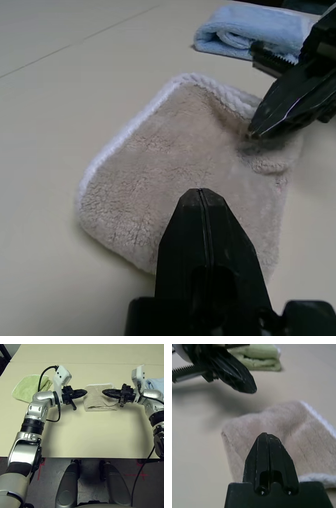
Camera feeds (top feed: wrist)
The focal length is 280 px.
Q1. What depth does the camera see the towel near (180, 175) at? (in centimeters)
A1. The distance from the camera to the towel near (180, 175) is 19.1 cm.

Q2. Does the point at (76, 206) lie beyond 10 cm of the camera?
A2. Yes

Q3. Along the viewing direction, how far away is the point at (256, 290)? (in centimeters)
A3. Relative to the camera, the point at (256, 290) sits at a depth of 7.1 cm.

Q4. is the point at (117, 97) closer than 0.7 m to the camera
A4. Yes

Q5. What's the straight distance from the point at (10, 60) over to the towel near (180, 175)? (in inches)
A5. In the real scene, the point at (10, 60) and the towel near (180, 175) are separated by 14.1 in, point to point.

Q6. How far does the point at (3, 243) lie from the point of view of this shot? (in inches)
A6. Along the camera's viewing axis, the point at (3, 243) is 7.7 in out.

